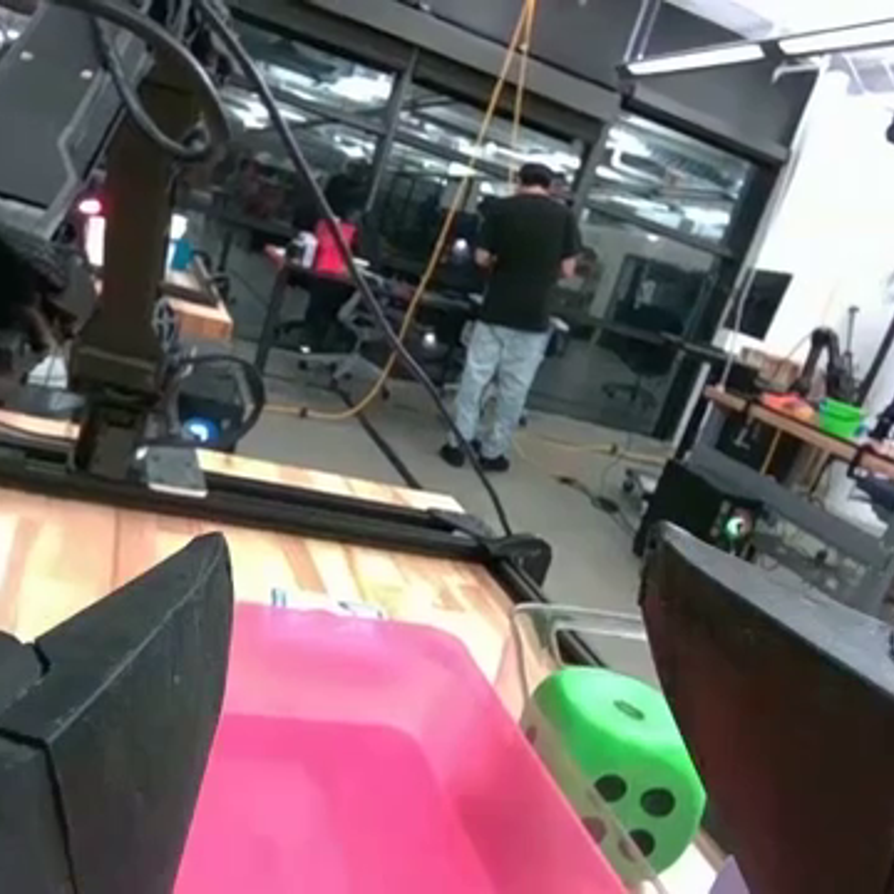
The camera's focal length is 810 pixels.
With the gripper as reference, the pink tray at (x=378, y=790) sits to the left.
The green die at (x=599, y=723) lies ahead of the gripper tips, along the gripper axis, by 23 centimetres.
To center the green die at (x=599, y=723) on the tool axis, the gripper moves 10 centimetres right and 22 centimetres down.
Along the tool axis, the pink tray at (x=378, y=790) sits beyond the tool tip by 24 centimetres.
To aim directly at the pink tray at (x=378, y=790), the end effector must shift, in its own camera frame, down.
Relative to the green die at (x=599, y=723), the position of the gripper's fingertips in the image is higher.
